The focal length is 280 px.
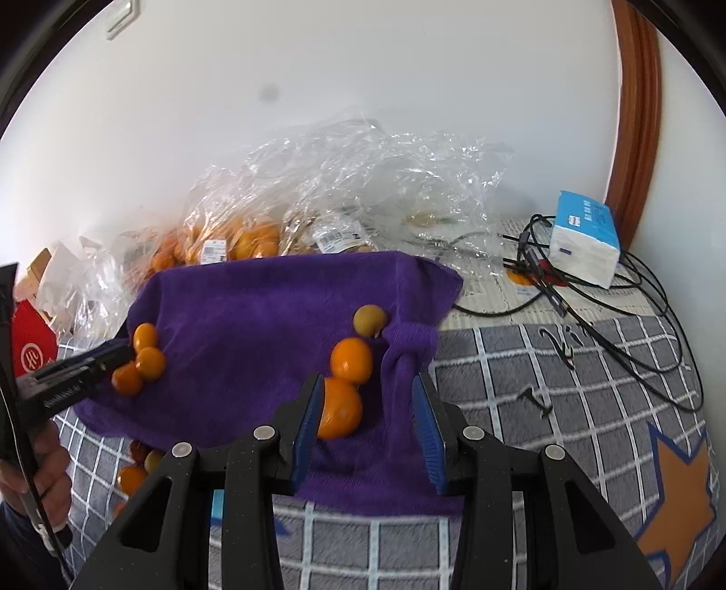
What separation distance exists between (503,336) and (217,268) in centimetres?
30.6

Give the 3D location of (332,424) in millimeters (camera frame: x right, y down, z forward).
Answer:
(-23, 71, 162)

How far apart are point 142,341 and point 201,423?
127mm

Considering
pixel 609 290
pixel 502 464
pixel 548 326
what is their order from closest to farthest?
pixel 502 464, pixel 548 326, pixel 609 290

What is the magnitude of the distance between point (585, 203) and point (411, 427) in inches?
14.48

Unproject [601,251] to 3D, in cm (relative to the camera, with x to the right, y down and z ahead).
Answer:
(25.5, -6.3, 22.3)

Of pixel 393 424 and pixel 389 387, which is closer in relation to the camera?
pixel 393 424

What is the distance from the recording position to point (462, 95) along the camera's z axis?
10.77 inches

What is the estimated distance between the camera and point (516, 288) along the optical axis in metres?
0.264

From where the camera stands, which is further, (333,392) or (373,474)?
(333,392)

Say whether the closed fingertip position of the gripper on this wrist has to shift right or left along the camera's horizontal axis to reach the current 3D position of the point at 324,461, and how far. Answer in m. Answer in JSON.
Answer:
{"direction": "left", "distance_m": 0.031}

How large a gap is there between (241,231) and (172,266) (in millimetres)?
150

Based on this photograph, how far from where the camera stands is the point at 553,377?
0.606 feet

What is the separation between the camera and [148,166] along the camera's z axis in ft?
1.098

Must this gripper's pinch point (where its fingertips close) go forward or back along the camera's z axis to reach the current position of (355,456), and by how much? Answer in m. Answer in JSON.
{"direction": "forward", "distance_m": 0.037}

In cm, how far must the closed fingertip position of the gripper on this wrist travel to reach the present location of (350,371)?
6.1

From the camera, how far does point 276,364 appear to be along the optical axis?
0.738 ft

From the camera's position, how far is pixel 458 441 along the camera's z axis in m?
0.072

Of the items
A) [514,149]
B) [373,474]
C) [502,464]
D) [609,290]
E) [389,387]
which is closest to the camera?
[502,464]

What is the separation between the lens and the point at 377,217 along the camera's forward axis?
0.304 metres

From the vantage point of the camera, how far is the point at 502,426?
16.8 cm

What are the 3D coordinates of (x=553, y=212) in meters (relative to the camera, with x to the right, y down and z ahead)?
(0.306, -0.159, 0.369)

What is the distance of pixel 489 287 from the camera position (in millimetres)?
267

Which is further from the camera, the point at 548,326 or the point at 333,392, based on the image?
the point at 548,326

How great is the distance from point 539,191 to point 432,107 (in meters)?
0.212

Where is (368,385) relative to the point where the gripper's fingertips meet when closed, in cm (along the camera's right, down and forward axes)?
(-0.2, 2.0, 7.2)

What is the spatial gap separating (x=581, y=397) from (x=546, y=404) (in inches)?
1.66
